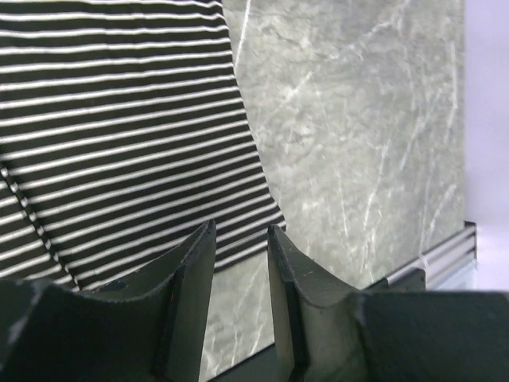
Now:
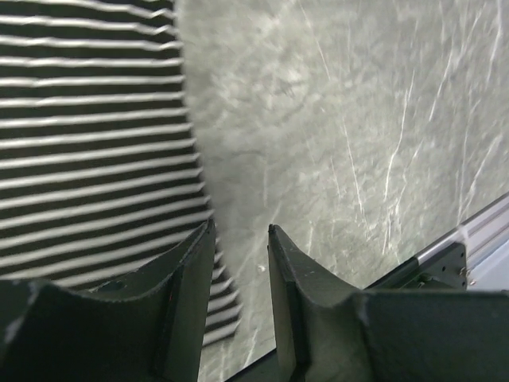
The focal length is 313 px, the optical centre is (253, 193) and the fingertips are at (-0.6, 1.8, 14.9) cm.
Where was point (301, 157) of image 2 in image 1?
[305, 191]
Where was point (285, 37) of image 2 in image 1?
[301, 102]
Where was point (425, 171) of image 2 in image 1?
[395, 208]
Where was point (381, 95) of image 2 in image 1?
[366, 147]
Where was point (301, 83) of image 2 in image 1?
[309, 136]
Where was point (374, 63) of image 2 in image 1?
[362, 124]
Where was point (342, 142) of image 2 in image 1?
[335, 181]
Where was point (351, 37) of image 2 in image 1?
[347, 104]
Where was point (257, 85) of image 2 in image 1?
[279, 136]
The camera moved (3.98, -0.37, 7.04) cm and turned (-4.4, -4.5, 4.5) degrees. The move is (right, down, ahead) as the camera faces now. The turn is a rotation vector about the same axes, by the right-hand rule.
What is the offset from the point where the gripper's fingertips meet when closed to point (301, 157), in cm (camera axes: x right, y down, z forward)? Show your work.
In image 1: (305, 191)
Lens distortion: small
With the camera's turn undone = (305, 191) rotated by (4.4, 4.5, -4.5) degrees = (330, 162)
Shift in x = 330 - 301 = 29 px
Pixels from centre = 330 - 253 = 77 px
Depth = (focal length * move right - pixels from centre * move ahead) / shift = (313 * 3.98 - 77 * 7.04) / 29 = (1245.74 - 542.08) / 29 = 703.66 / 29 = 24.3 cm
Right of the camera = (x - centre x) * depth / focal length = (301 - 253) * 24.3 / 313 = 3.7 cm
Down from the camera = (y - centre y) * depth / focal length = (157 - 193) * 24.3 / 313 = -2.8 cm
Offset = (right, down, depth) - fingertips = (3.7, -2.8, 24.3) - (-0.6, 1.8, 14.9) = (4.3, -4.6, 9.4) cm
Between the fingers? no
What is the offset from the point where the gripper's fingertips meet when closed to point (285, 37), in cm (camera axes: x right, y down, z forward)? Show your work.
In image 1: (301, 102)
Lens distortion: small
With the camera's turn undone = (301, 102) rotated by (4.4, 4.5, -4.5) degrees = (320, 69)
Shift in x = 320 - 285 = 35 px
Pixels from centre = 320 - 253 = 67 px
Depth = (focal length * move right - pixels from centre * move ahead) / shift = (313 * 3.98 - 67 * 7.04) / 35 = (1245.74 - 471.68) / 35 = 774.06 / 35 = 22.1 cm
Right of the camera = (x - centre x) * depth / focal length = (285 - 253) * 22.1 / 313 = 2.3 cm
Down from the camera = (y - centre y) * depth / focal length = (37 - 193) * 22.1 / 313 = -11.0 cm
Offset = (right, down, depth) - fingertips = (2.3, -11.0, 22.1) - (-0.6, 1.8, 14.9) = (2.9, -12.8, 7.2) cm
Between the fingers? no
